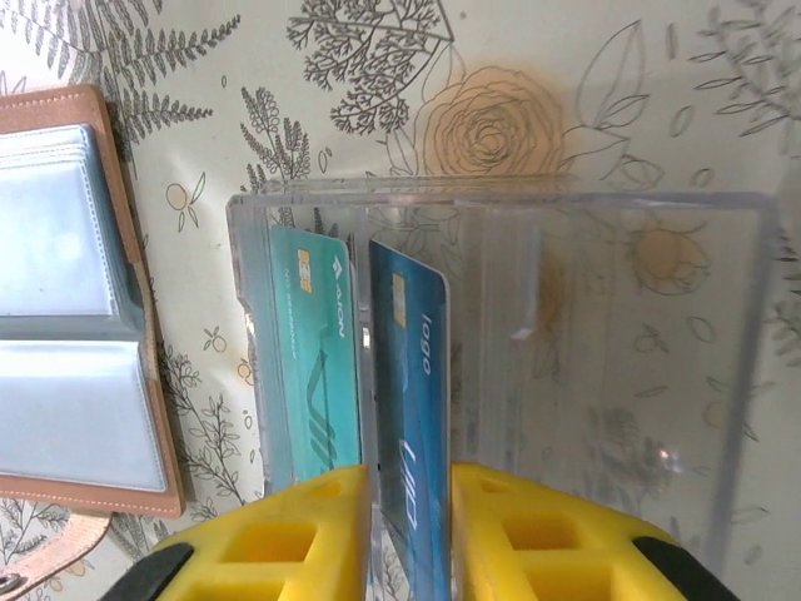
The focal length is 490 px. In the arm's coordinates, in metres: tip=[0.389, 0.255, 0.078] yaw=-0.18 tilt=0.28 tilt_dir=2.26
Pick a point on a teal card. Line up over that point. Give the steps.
Teal card: pixel (313, 363)
Going straight down, the gripper lands at: (413, 476)
Error right in the image: about -0.030 m
Error up in the image: about 0.012 m
Image right, in the arm's axes = (cos(yaw), sin(yaw)) = (cos(-0.18), sin(-0.18)) = (0.984, -0.179)
Image up, in the arm's axes = (-sin(yaw), cos(yaw)) = (0.179, 0.984)
Move = error right * image right + error up * image up = -0.030 * (0.984, -0.179) + 0.012 * (0.179, 0.984) = (-0.027, 0.017) m
Target = tip + move = (0.389, 0.255) + (-0.027, 0.017) = (0.362, 0.272) m
Length of the move = sqrt((-0.027)^2 + 0.017^2) = 0.032 m
Lined up to begin with (within 0.02 m)? 0.032 >= 0.02, so no
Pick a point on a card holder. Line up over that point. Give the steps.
Card holder: pixel (63, 313)
Going straight down, the gripper lands at: (413, 476)
Error right in the image: about -0.137 m
Error up in the image: about 0.012 m
Image right, in the arm's axes = (cos(yaw), sin(yaw)) = (cos(-0.18), sin(-0.18)) = (0.984, -0.179)
Image up, in the arm's axes = (-sin(yaw), cos(yaw)) = (0.179, 0.984)
Move = error right * image right + error up * image up = -0.137 * (0.984, -0.179) + 0.012 * (0.179, 0.984) = (-0.133, 0.036) m
Target = tip + move = (0.389, 0.255) + (-0.133, 0.036) = (0.256, 0.291) m
Length of the move = sqrt((-0.133)^2 + 0.036^2) = 0.138 m
Lined up to begin with (within 0.02 m)? 0.138 >= 0.02, so no
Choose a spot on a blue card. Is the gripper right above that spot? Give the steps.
Blue card: pixel (419, 401)
Going straight down, the gripper lands at: (413, 476)
Error right in the image: about 0.002 m
Error up in the image: about 0.017 m
Image right, in the arm's axes = (cos(yaw), sin(yaw)) = (cos(-0.18), sin(-0.18)) = (0.984, -0.179)
Image up, in the arm's axes = (-sin(yaw), cos(yaw)) = (0.179, 0.984)
Move = error right * image right + error up * image up = 0.002 * (0.984, -0.179) + 0.017 * (0.179, 0.984) = (0.005, 0.016) m
Target = tip + move = (0.389, 0.255) + (0.005, 0.016) = (0.394, 0.271) m
Length of the move = sqrt(0.005^2 + 0.016^2) = 0.017 m
Lined up (within 0.02 m)? 0.017 < 0.02, so yes
